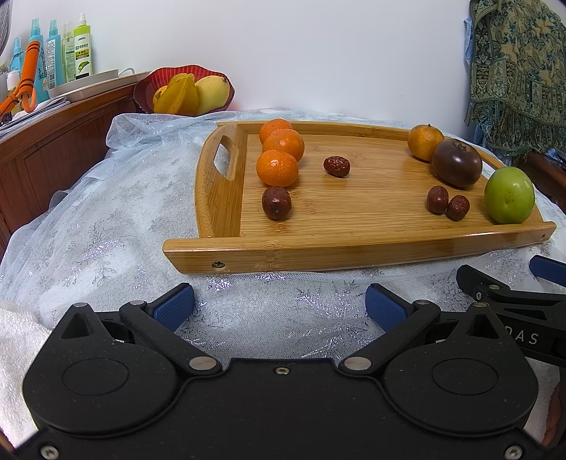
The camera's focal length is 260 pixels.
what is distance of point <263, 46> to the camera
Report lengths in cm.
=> approximately 55.9cm
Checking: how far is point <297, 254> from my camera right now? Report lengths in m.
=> approximately 0.150m
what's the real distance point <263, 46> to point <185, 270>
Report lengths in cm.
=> approximately 62.5cm
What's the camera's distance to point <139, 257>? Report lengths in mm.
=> approximately 172mm
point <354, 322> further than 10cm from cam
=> yep
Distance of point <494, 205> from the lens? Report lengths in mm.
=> approximately 190mm
